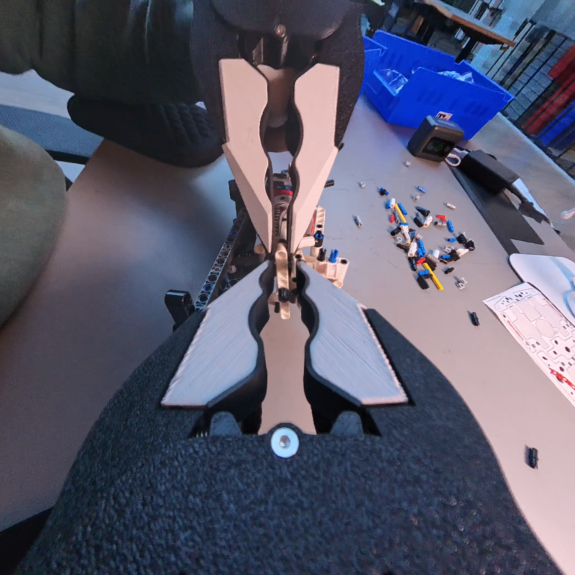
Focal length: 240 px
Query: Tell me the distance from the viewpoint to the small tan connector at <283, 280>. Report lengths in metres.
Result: 0.146
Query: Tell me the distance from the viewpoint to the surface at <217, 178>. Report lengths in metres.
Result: 0.302
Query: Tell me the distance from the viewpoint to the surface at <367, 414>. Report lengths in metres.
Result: 0.062
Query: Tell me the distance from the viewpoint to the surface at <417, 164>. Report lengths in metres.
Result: 0.470
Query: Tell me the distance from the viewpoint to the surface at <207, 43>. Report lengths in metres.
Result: 0.124
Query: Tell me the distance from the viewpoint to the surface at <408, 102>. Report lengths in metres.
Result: 0.513
